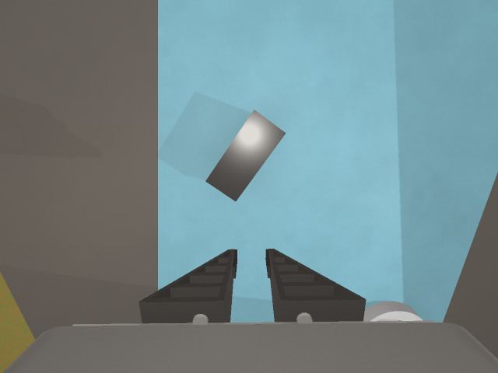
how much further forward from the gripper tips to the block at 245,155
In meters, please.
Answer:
0.084
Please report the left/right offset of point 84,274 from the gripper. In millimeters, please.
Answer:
left: 214
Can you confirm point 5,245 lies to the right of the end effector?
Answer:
no
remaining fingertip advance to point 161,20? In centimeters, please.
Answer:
13.7
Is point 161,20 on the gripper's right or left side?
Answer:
left
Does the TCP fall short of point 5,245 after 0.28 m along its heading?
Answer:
no
